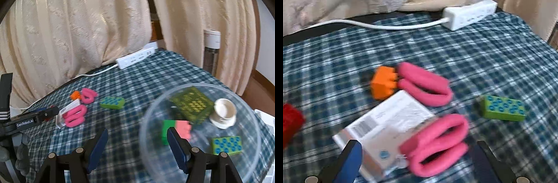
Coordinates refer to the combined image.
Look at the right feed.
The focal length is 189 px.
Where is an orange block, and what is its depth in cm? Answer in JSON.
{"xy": [383, 82], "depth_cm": 22.3}
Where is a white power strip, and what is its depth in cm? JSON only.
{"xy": [469, 17], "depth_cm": 38.5}
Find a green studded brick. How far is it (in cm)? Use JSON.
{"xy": [502, 107], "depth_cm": 22.8}
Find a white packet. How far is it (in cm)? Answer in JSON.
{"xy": [384, 130], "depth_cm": 19.1}
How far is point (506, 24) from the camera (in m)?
0.43
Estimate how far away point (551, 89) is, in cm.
27.7
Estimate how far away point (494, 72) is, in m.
0.29
